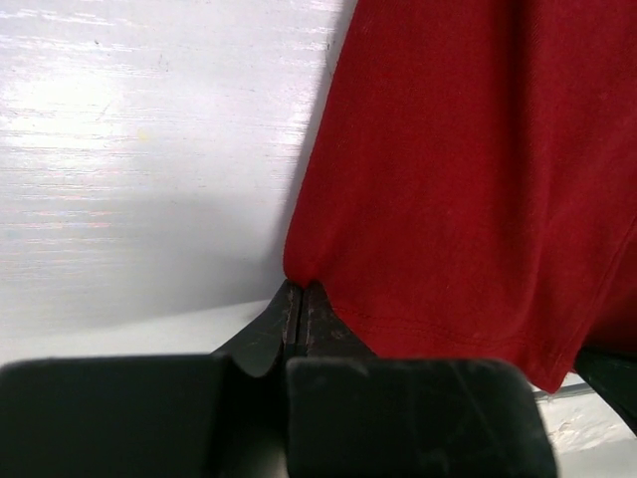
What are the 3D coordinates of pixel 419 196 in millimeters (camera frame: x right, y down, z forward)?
(34, -17, 135)

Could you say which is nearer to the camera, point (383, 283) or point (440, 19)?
point (440, 19)

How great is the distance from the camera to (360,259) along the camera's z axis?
0.144m

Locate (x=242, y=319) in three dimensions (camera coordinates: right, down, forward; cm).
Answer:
(-3.0, 2.9, 14.9)

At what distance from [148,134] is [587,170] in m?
0.152

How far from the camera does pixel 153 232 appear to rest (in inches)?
4.75

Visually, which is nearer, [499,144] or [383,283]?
[499,144]

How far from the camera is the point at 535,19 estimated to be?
109 mm

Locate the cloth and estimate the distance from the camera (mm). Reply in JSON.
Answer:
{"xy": [448, 178], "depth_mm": 134}

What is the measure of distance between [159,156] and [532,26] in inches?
4.42

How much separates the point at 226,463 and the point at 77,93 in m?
0.095

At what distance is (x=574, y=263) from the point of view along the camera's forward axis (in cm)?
17.5

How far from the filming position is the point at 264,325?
0.321 ft

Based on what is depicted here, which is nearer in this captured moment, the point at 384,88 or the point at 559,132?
the point at 384,88

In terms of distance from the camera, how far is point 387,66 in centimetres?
10.9

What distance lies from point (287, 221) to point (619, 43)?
120 mm

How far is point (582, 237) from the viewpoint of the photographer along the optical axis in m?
0.168

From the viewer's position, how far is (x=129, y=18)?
9.0cm
